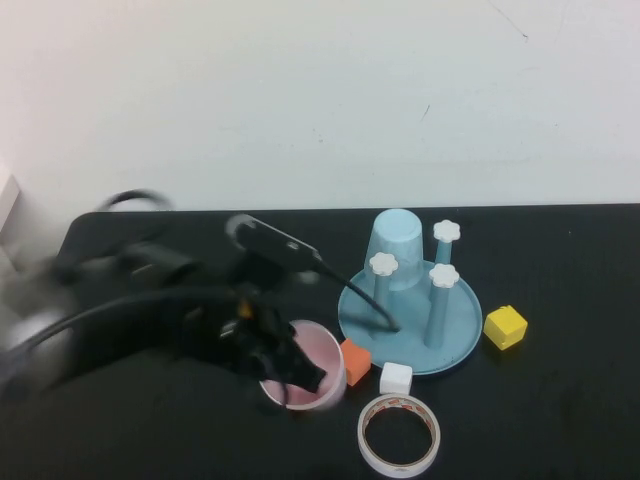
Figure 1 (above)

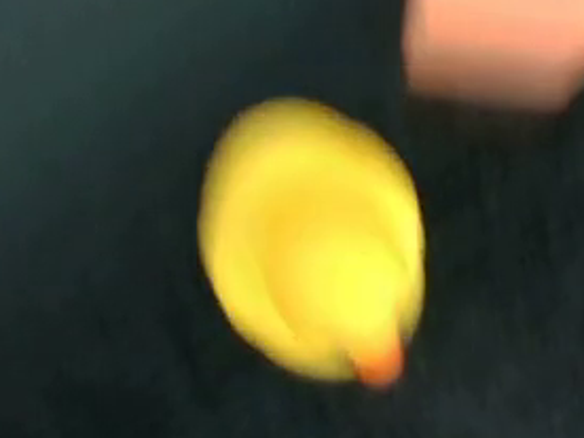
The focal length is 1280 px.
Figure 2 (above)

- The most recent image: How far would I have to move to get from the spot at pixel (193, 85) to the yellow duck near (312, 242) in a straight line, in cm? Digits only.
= 6.2
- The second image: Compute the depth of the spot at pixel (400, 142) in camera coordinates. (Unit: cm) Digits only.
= 31.4
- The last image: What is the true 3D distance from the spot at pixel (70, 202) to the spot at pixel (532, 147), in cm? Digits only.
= 11.3
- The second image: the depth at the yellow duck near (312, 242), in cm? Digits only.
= 27.4
